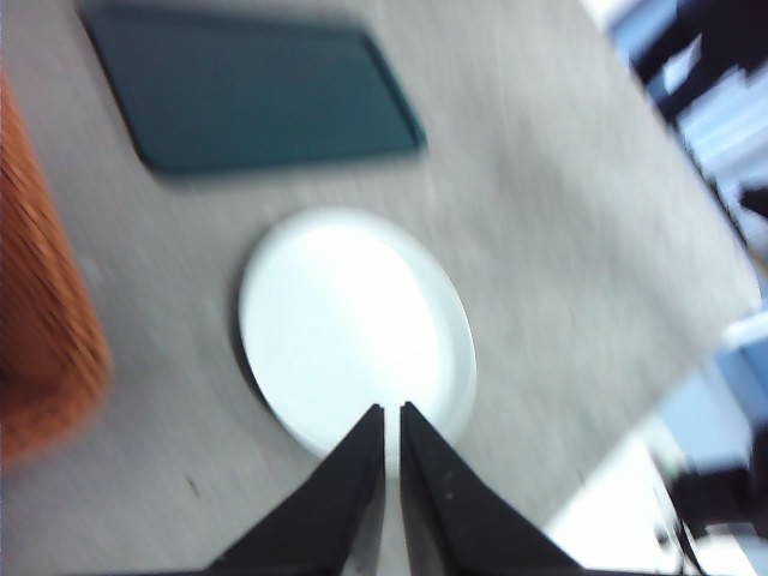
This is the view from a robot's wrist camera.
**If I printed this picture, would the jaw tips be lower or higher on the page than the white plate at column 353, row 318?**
lower

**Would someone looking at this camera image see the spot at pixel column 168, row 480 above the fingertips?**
no

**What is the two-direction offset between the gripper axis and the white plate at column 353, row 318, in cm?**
3.0 centimeters to the left, 8.7 centimeters down

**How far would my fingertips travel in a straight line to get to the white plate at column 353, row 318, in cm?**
about 27.3 centimeters

